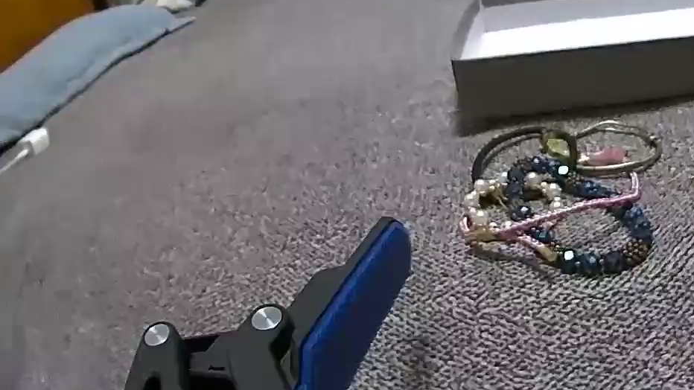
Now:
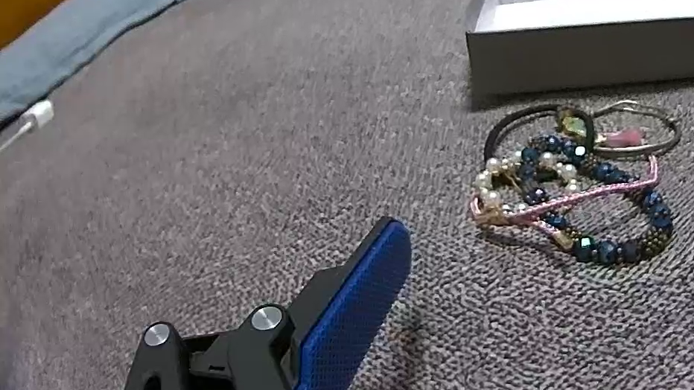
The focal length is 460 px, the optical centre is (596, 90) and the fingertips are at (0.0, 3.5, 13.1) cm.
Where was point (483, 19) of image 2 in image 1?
[469, 46]
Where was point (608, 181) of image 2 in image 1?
[591, 197]
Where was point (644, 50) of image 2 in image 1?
[624, 72]
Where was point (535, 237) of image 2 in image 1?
[522, 252]
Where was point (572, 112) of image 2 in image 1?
[556, 133]
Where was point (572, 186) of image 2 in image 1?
[556, 204]
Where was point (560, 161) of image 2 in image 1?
[544, 180]
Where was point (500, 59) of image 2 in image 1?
[487, 84]
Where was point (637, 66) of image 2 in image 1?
[619, 87]
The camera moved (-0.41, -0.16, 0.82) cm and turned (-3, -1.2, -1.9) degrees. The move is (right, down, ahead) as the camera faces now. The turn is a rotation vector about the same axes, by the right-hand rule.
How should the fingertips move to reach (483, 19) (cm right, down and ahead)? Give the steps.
Same point in image 1: (469, 46)
Lens distortion: small
Corrected for the turn = (469, 46) rotated by (3, 1.2, 1.9) degrees = (480, 18)
Shift in x = 480 - 483 = -3 px, too small to triangulate
Depth by eye ≈ 30.7 cm
Right of the camera ≈ -7.7 cm
Down from the camera ≈ -4.8 cm
From the fingertips = (right, down, depth) - fingertips = (-7.7, -4.8, 30.7) - (0.0, 3.5, 13.1) = (-7.7, -8.3, 17.6) cm
Between the fingers? no
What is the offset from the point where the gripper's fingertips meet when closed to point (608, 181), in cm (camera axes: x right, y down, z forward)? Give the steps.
Same point in image 1: (591, 197)
Lens distortion: too large to triangulate
Depth by eye ≈ 17.3 cm
Right of the camera = (x - centre x) * depth / focal length = (608 - 596) * 17.3 / 460 = 0.5 cm
Down from the camera = (y - centre y) * depth / focal length = (181 - 90) * 17.3 / 460 = 3.4 cm
From the fingertips = (right, down, depth) - fingertips = (0.5, 3.4, 17.3) - (0.0, 3.5, 13.1) = (0.5, -0.1, 4.2) cm
Between the fingers? no
